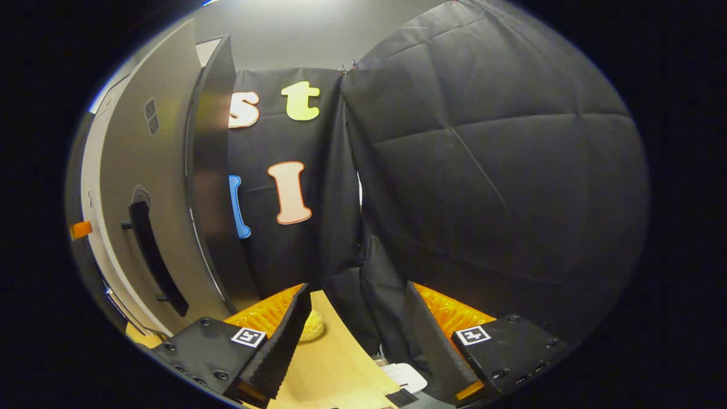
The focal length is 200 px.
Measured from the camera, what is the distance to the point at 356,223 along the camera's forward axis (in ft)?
3.118

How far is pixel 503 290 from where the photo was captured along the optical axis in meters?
0.316

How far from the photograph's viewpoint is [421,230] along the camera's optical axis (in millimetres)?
560

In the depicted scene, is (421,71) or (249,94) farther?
(249,94)

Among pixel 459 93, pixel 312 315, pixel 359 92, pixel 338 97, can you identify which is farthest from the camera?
pixel 338 97

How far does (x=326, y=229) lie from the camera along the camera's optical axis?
0.916m

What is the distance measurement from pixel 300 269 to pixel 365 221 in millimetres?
417

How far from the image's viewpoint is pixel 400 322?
30.73 inches

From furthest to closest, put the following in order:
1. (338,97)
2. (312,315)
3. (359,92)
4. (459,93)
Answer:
(338,97) → (359,92) → (312,315) → (459,93)

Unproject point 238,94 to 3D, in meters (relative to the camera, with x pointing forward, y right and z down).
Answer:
(0.626, -0.569, -0.580)

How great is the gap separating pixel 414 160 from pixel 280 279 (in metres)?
0.818

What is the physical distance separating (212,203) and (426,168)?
1.741 ft

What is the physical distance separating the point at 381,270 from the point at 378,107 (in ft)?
2.630

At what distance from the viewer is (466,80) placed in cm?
30.3

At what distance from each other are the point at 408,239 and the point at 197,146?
65.9 centimetres

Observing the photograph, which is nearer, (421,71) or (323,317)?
(421,71)

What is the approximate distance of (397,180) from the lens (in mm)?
609

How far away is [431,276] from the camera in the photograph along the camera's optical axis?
556mm

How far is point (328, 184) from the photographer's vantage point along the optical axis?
901 mm

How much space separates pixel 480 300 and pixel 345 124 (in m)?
0.947

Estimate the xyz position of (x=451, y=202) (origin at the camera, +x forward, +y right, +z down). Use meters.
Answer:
(0.428, 0.207, -0.006)

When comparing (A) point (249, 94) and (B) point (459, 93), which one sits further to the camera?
(A) point (249, 94)

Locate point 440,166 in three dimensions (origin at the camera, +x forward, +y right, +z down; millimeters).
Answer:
(437, 185, -102)
